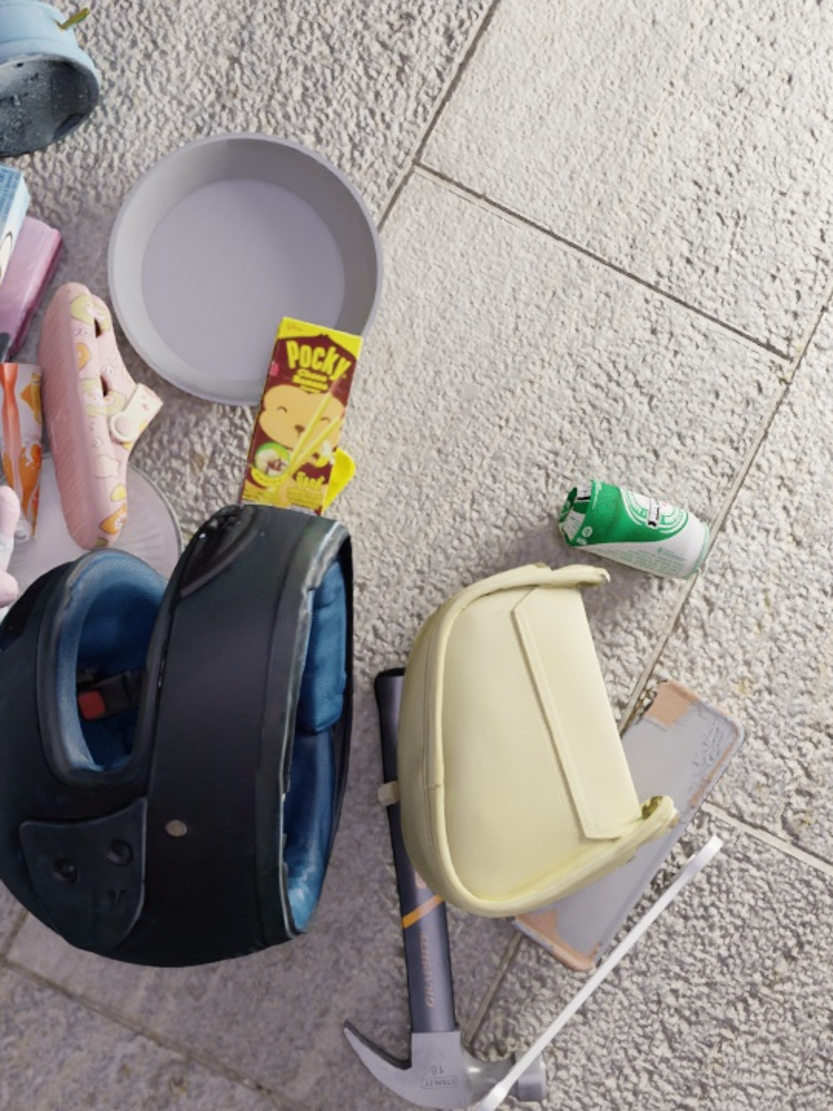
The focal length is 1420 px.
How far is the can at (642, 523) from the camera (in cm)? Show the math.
Opposite edges: (561, 506), (704, 553)
Actual span parallel to the image plane ≈ 11.1 cm
Span in pixels = √((704 − 561)² + (553 − 506)²) = 151 px
Depth = focal length × actual span / span in pixels = 1420 × 11.1 / 151 = 104.4 cm
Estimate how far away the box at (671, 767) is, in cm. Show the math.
Opposite edges: (704, 702), (549, 953)
Actual span parallel to the image plane ≈ 21.2 cm
Span in pixels = √((704 − 549)² + (953 − 702)²) = 295 px
Depth = focal length × actual span / span in pixels = 1420 × 21.2 / 295 = 102.0 cm
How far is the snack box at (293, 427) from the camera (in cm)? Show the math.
Opposite edges: (327, 327), (292, 507)
Actual span parallel to the image plane ≈ 13.0 cm
Span in pixels = √((327 − 292)² + (507 − 327)²) = 183 px
Depth = focal length × actual span / span in pixels = 1420 × 13.0 / 183 = 100.9 cm
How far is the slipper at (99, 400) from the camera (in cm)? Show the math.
Opposite edges: (66, 283), (118, 537)
Actual span parallel to the image plane ≈ 18.3 cm
Span in pixels = √((118 − 66)² + (537 − 283)²) = 259 px
Depth = focal length × actual span / span in pixels = 1420 × 18.3 / 259 = 100.3 cm
